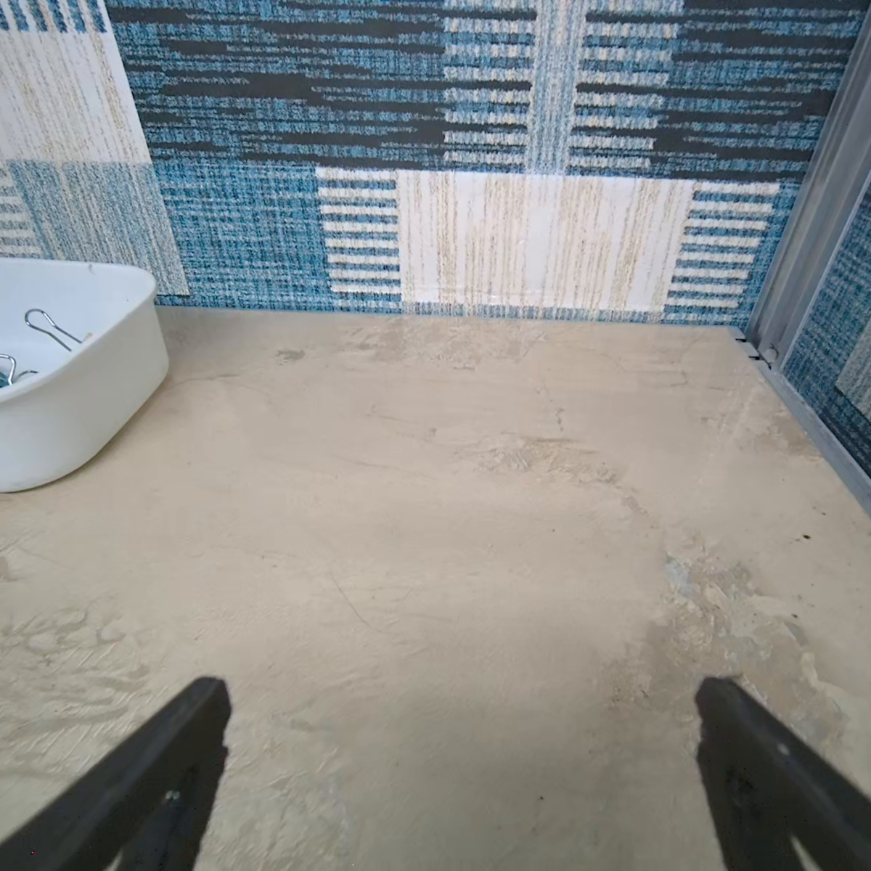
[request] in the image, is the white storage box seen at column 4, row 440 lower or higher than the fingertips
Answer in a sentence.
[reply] In the image, the white storage box seen at column 4, row 440 appears higher than the fingertips.
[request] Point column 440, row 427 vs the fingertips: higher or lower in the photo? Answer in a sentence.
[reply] Point column 440, row 427 is higher in the photo.
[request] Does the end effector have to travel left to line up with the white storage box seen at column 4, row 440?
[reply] Yes.
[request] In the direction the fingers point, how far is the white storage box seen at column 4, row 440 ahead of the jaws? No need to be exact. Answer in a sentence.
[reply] Looking down the gripper's axis, the fingertips are behind the white storage box seen at column 4, row 440 by 6 in.
